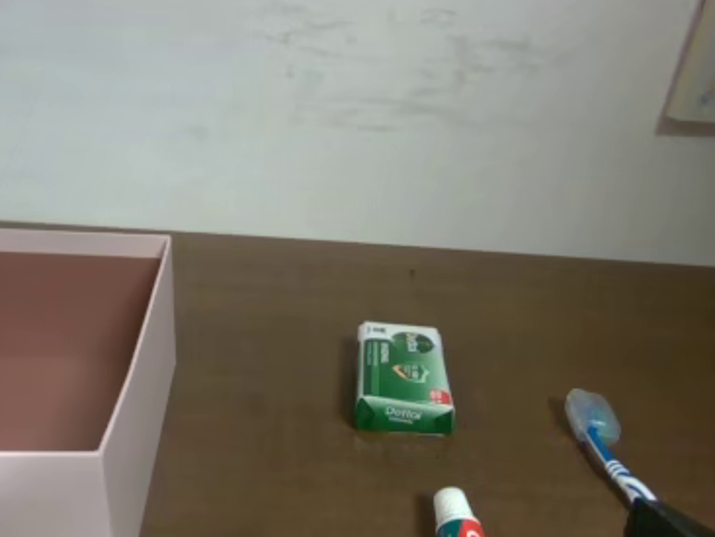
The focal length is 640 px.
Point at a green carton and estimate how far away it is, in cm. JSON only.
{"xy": [401, 381], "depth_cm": 37.9}
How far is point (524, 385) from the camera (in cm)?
42.9
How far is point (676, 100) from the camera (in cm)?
56.5
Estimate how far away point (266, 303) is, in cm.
50.8
